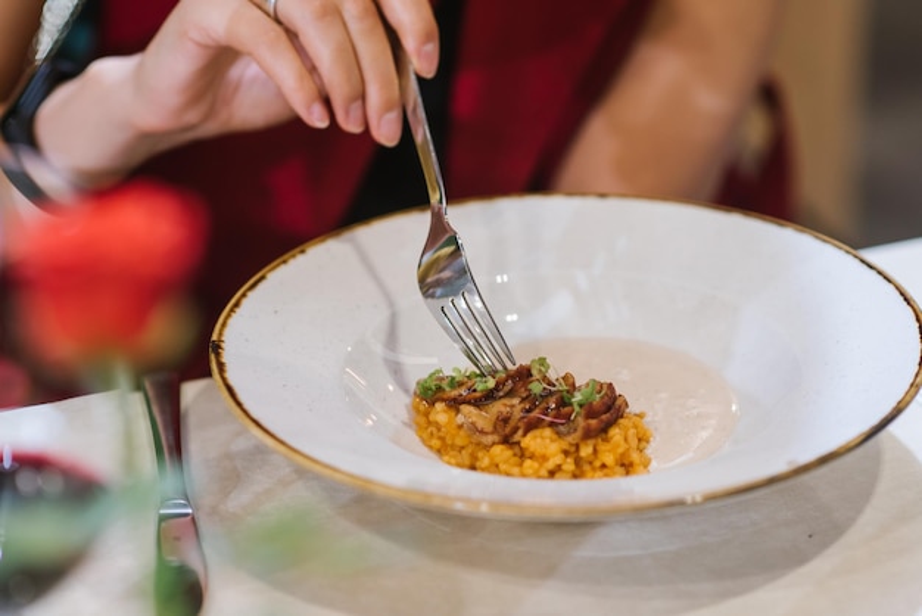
[INFO] the food on plate at pixel (530, 425) longest visible dimension (centimeters): 8.6
[INFO] the yellow bulgur at pixel (536, 448) len (centimeters): 8.3
[INFO] the silver fork at pixel (448, 254) or the yellow bulgur at pixel (536, 448) farther away: silver fork
[INFO] the food on plate at pixel (530, 425) camera distance (centimeters): 58.9
